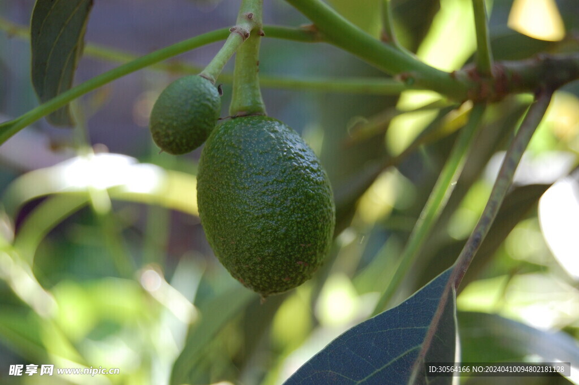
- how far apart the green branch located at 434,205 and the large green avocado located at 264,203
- ~0.088 m
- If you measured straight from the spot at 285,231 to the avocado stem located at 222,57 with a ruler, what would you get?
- approx 0.065 m
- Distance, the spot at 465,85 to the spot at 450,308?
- roughly 0.098 m
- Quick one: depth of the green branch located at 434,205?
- Approximately 0.332 m.
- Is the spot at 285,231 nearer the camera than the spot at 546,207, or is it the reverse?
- The closer one is the spot at 285,231.
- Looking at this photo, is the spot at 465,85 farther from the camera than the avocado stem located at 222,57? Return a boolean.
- true
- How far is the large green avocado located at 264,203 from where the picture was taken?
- Looks like 0.277 m.
